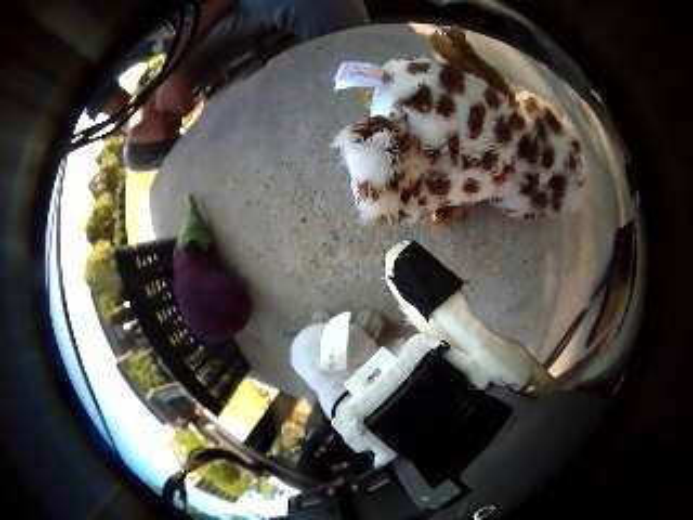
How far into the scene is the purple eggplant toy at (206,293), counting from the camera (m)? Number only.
0.14
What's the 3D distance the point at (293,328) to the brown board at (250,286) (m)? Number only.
No brown board in this image
